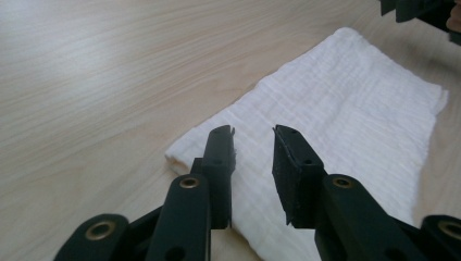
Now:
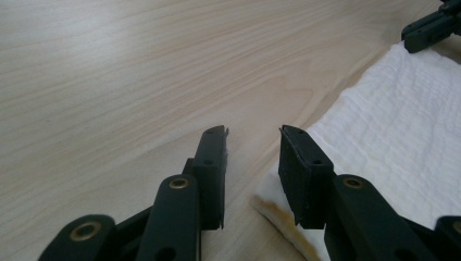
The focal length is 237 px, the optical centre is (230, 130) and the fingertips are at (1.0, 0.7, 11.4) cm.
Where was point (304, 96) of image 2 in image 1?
[233, 94]
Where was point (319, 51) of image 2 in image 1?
[254, 56]
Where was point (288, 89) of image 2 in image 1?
[219, 90]
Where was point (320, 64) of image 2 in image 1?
[253, 67]
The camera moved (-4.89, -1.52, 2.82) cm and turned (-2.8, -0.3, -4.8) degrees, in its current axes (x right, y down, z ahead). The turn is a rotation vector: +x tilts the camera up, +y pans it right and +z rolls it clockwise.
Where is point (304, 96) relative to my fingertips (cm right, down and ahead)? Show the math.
In image 1: (233, 94)
Lens distortion: small
Corrected for the turn = (233, 94) rotated by (2.8, 0.3, 4.8) degrees = (238, 82)
Disparity in x = 238 − 304 = -66 px
Pixels from centre = 238 − 230 = 8 px
Depth = (focal length × move right − pixels from centre × move ahead) ÷ disparity = (237 × (-4.89) − 8 × 2.82) ÷ (-66) = (-1158.93 − 22.56) ÷ (-66) = -1181.49 ÷ (-66) = 17.9 cm
Right of the camera = (x − centre x) × depth ÷ focal length = (304 − 230) × 17.9 ÷ 237 = 5.6 cm
Down from the camera = (y − centre y) × depth ÷ focal length = (96 − 130) × 17.9 ÷ 237 = -2.6 cm
Offset = (right, down, depth) − fingertips = (5.6, -2.6, 17.9) − (1.0, 0.7, 11.4) = (4.6, -3.3, 6.5) cm
Is that point where the fingertips would close? no
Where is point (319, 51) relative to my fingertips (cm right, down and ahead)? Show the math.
In image 1: (254, 56)
Lens distortion: small
Corrected for the turn = (254, 56) rotated by (2.8, 0.3, 4.8) degrees = (262, 45)
Disparity in x = 262 − 319 = -57 px
Pixels from centre = 262 − 230 = 32 px
Depth = (focal length × move right − pixels from centre × move ahead) ÷ disparity = (237 × (-4.89) − 32 × 2.82) ÷ (-57) = (-1158.93 − 90.24) ÷ (-57) = -1249.17 ÷ (-57) = 21.9 cm
Right of the camera = (x − centre x) × depth ÷ focal length = (319 − 230) × 21.9 ÷ 237 = 8.2 cm
Down from the camera = (y − centre y) × depth ÷ focal length = (51 − 130) × 21.9 ÷ 237 = -7.3 cm
Offset = (right, down, depth) − fingertips = (8.2, -7.3, 21.9) − (1.0, 0.7, 11.4) = (7.2, -8.0, 10.5) cm
Is that point where the fingertips would close? no
